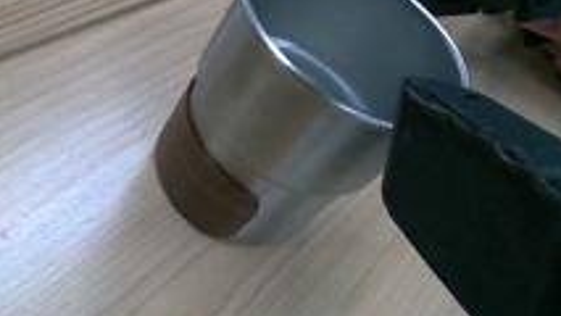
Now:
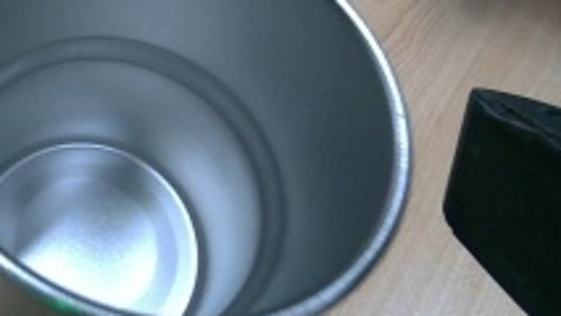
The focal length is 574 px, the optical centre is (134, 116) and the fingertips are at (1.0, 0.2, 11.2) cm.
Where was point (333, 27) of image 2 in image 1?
[426, 38]
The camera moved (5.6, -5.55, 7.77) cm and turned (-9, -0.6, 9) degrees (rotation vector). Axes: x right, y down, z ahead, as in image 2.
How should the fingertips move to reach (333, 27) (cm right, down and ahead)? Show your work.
In image 1: (426, 38)
Lens distortion: small
Without the rotation = (426, 38) rotated by (9, 0.6, -9) degrees = (422, -105)
Parallax in y = -105 - 27 = -132 px
Pixels from centre = -105 - 116 = -221 px
Depth = (focal length * move down - pixels from centre * move ahead) / parallax = (574 * (-5.55) - (-221) * 7.77) / (-132) = (-3185.7 - (-1717.17)) / (-132) = -1468.53 / (-132) = 11.1 cm
Right of the camera = (x - centre x) * depth / focal length = (333 - 134) * 11.1 / 574 = 3.8 cm
Down from the camera = (y - centre y) * depth / focal length = (27 - 116) * 11.1 / 574 = -1.7 cm
Offset = (right, down, depth) - fingertips = (3.8, -1.7, 11.1) - (1.0, 0.2, 11.2) = (2.8, -1.9, -0.1) cm
If I closed now, would that point be between the fingertips? no
